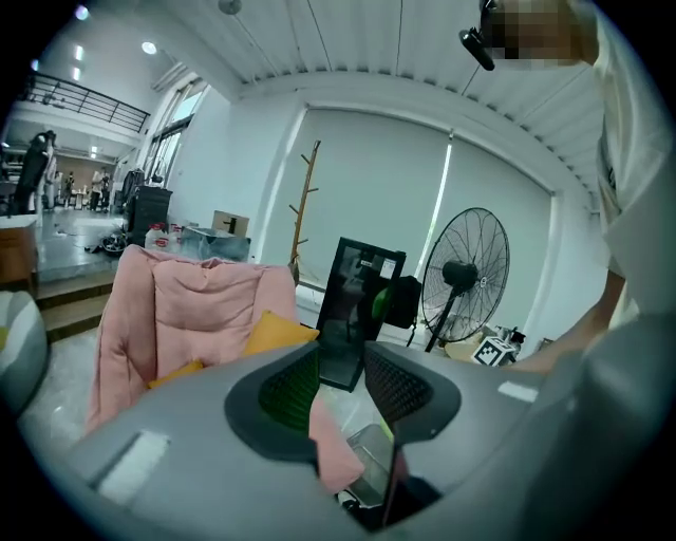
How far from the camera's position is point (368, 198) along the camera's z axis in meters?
1.531

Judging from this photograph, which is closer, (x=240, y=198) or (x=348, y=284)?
(x=348, y=284)

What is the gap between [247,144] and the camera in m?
1.464

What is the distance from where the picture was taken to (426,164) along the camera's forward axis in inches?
54.74

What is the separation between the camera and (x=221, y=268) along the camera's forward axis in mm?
492

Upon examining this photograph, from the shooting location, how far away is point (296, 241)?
1.126 meters

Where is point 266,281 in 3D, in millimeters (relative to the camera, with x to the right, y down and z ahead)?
(-286, 56, 591)

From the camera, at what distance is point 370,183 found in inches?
59.36

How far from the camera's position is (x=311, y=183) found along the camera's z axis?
1598 millimetres

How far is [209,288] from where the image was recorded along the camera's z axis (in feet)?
1.453

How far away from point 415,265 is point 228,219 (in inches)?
82.57

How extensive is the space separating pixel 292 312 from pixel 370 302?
502 millimetres

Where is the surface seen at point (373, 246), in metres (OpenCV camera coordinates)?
(0.186, -0.115, 0.868)

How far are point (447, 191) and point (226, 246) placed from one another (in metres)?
2.239

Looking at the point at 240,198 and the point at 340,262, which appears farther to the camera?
the point at 240,198

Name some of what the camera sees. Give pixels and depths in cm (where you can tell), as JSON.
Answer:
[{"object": "bin", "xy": [367, 465]}, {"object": "lounger", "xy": [180, 306]}, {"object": "orange pillow", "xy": [278, 331], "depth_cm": 42.1}]

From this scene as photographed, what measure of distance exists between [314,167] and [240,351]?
1.780 m
